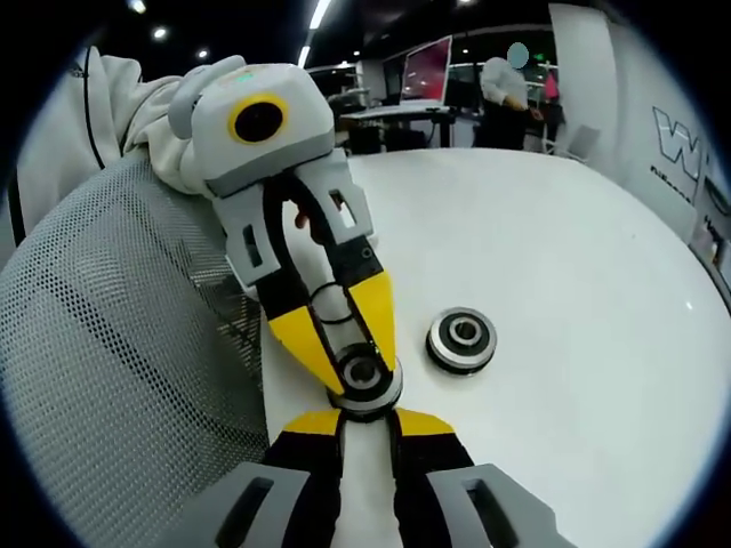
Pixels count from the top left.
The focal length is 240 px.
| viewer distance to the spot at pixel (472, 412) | 5 inches. |
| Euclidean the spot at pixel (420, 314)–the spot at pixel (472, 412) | 3 inches. |
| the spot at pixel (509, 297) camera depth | 7 inches. |
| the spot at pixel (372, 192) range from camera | 13 inches. |
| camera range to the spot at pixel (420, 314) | 7 inches. |
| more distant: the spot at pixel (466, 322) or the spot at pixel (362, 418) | The spot at pixel (466, 322). |
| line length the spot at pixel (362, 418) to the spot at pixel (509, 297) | 6 inches. |
